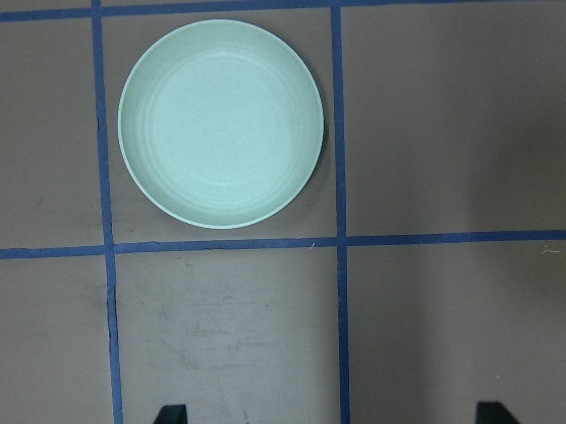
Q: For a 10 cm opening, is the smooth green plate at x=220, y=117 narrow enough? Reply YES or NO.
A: NO
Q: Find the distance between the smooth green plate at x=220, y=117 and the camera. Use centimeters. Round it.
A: 48 cm
